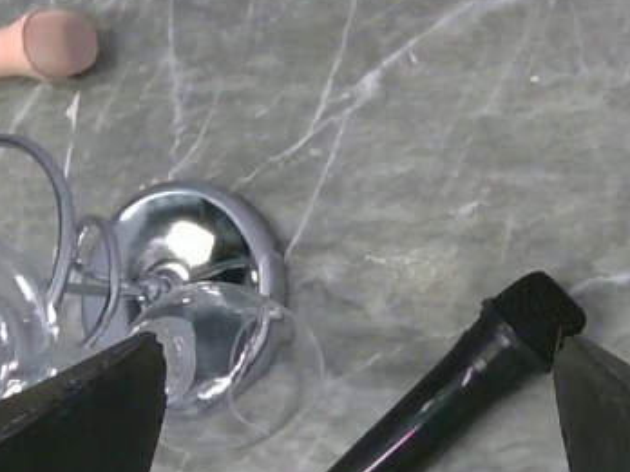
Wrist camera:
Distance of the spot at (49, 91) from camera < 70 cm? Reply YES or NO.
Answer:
YES
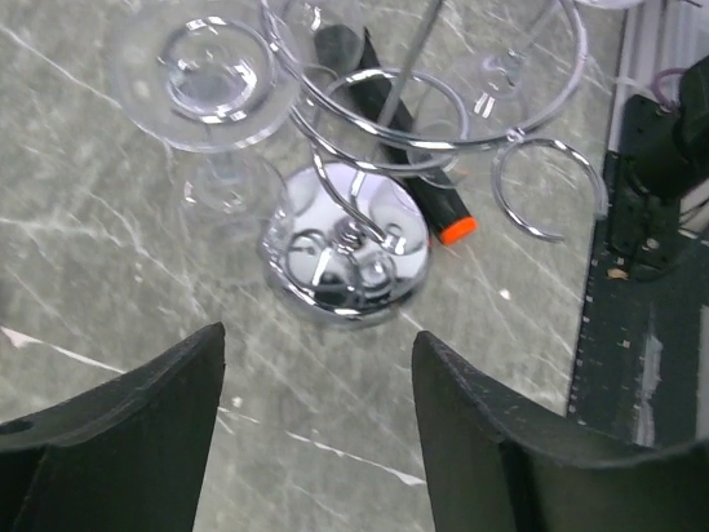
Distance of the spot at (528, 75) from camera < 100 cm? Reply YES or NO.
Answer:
YES
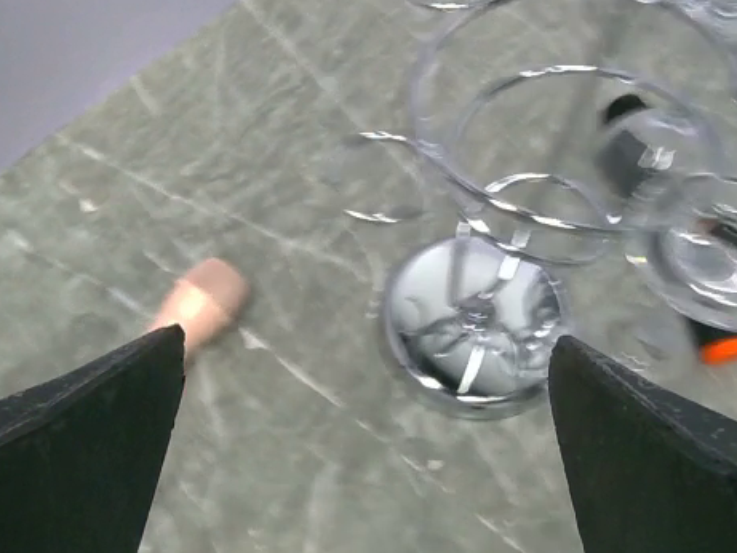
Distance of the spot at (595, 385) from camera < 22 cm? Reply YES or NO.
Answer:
YES
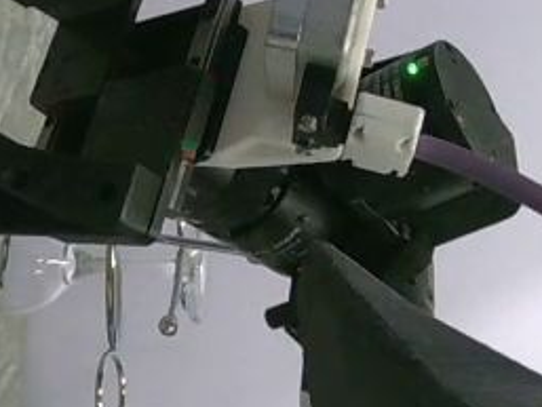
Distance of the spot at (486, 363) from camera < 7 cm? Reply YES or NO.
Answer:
NO
